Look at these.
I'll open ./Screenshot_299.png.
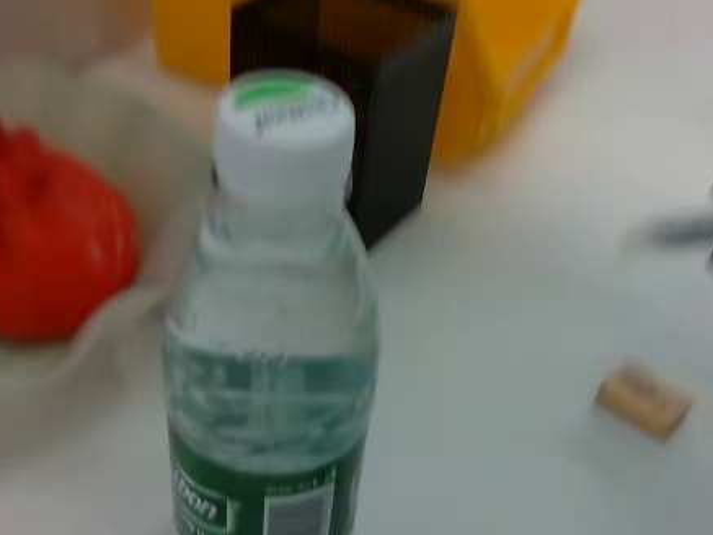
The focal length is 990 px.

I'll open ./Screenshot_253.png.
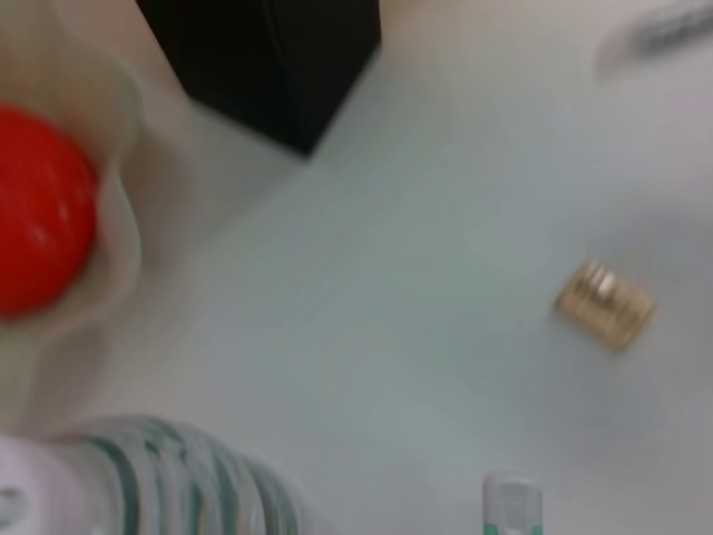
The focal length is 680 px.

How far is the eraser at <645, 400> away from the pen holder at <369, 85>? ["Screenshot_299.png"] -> 6.5 inches
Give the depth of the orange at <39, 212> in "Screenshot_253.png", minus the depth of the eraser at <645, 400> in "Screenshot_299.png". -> -5.0 inches
